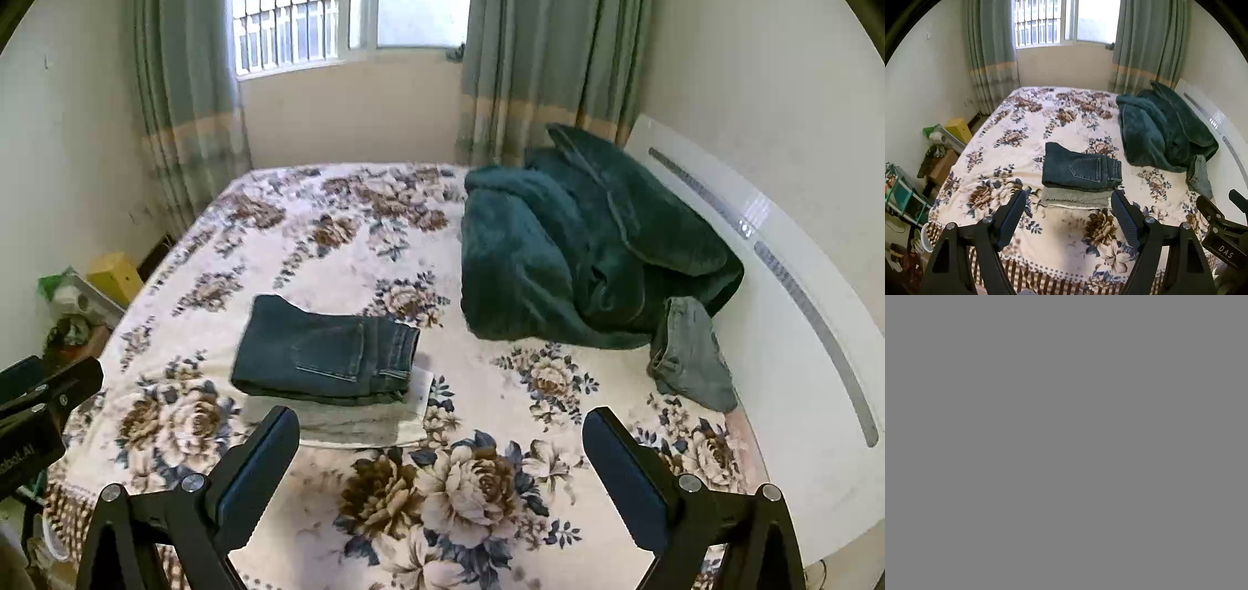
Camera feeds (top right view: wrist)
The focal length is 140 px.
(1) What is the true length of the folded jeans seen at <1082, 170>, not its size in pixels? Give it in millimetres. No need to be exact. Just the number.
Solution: 317
